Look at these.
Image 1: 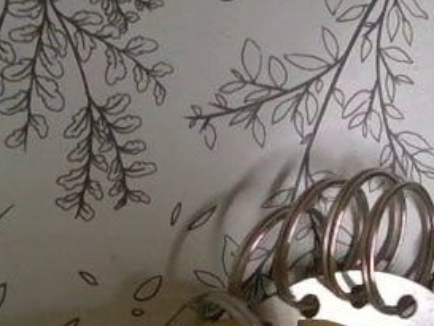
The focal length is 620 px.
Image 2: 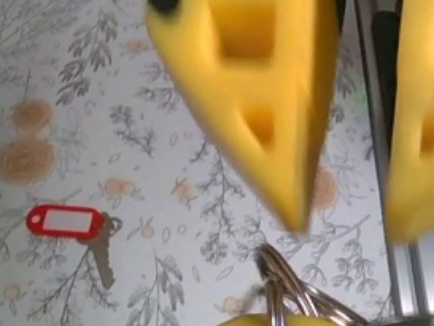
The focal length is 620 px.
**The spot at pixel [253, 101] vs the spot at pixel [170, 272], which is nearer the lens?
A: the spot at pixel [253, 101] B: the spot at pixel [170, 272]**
A

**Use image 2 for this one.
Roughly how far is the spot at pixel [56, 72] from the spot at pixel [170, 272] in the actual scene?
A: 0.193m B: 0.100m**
A

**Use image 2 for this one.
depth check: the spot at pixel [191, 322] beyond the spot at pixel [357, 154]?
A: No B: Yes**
A

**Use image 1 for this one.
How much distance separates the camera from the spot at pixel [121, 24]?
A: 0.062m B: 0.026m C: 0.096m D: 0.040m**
C

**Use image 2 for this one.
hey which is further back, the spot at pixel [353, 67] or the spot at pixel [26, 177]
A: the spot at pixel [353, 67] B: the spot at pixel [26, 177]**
A

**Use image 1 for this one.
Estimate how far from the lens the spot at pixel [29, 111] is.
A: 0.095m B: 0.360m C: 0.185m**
A

